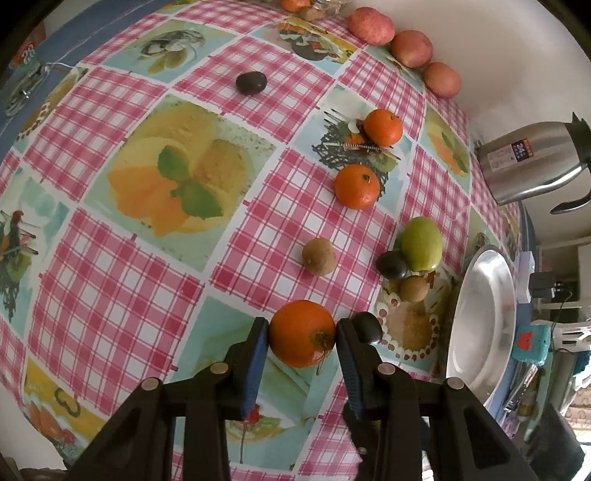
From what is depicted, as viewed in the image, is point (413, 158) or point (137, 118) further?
point (413, 158)

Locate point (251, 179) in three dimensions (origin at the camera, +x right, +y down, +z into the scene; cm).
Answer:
(-3.3, -4.5, 17.0)

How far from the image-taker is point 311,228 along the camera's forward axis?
0.587 ft

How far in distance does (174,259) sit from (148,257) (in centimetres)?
1.9

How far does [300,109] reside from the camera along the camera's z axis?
0.198 metres

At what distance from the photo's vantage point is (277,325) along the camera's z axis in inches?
4.29

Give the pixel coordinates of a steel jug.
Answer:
(532, 166)

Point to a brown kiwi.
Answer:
[319, 256]

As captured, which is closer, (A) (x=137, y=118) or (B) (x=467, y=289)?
(A) (x=137, y=118)

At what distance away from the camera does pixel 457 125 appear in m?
0.315

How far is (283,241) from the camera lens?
0.556ft

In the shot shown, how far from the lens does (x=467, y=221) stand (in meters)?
0.264

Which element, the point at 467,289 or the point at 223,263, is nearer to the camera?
the point at 223,263

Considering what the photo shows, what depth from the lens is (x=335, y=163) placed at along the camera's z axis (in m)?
0.199

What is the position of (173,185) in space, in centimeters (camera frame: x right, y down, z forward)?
(-8.6, -4.1, 14.9)

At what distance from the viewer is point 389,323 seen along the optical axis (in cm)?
18.9

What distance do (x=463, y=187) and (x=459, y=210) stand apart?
0.147ft

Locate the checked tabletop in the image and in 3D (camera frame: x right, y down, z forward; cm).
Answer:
[115,283], at (-12.0, 2.5, 12.2)

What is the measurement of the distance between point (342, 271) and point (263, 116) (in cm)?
14.8

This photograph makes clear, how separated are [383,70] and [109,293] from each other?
408 mm

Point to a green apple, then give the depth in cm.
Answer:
(422, 243), 17.8 cm
